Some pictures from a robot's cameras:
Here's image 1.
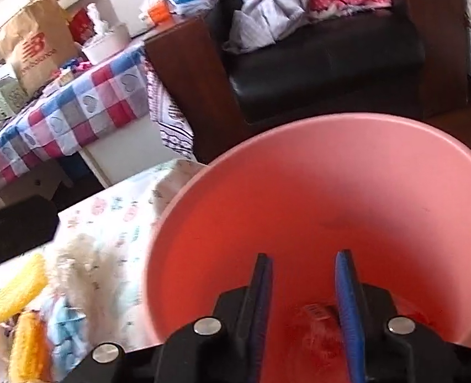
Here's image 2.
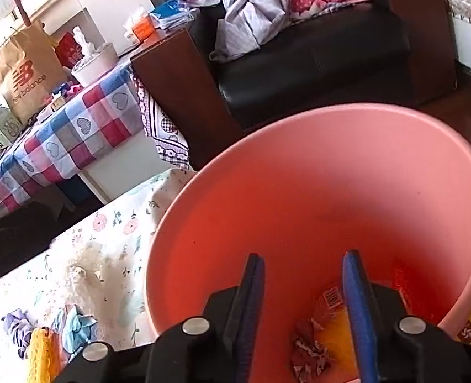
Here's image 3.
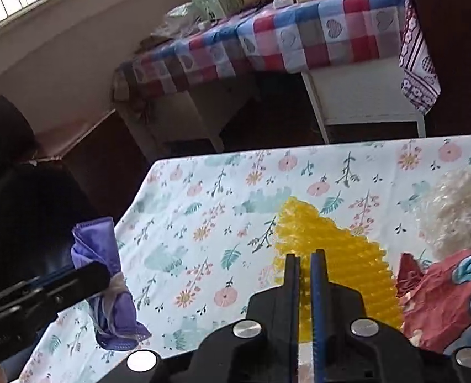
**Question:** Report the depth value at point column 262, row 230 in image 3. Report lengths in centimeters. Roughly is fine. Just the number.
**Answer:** 34

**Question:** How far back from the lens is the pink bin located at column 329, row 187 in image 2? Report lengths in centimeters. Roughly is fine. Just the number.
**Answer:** 30

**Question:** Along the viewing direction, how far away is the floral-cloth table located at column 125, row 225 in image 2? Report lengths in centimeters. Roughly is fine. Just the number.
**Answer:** 36

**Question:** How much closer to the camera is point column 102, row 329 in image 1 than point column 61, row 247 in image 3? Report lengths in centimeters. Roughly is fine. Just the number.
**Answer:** 52

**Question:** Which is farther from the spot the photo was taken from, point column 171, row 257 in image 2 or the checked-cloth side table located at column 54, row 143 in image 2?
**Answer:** checked-cloth side table located at column 54, row 143 in image 2

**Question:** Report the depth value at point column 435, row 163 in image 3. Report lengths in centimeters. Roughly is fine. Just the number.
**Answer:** 29

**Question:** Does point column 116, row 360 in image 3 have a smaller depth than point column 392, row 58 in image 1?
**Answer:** yes

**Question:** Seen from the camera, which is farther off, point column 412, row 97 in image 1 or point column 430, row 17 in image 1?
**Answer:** point column 412, row 97 in image 1

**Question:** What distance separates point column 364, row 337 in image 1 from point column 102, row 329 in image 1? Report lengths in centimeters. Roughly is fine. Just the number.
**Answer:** 23

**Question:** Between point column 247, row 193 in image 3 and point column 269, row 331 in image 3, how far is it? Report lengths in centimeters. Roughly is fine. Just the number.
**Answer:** 32

